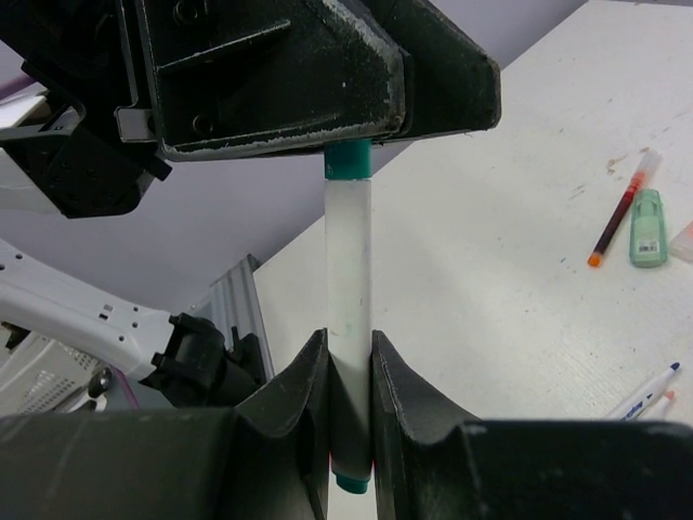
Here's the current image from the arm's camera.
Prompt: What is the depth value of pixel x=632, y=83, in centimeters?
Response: About 50.0cm

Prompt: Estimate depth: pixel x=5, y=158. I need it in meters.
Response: About 0.220m

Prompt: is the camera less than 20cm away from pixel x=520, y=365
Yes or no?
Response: No

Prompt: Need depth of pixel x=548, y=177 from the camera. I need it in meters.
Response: About 0.490m

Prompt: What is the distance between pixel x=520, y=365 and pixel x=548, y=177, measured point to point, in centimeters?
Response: About 23.4cm

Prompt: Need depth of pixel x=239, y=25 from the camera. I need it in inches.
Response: About 3.7in

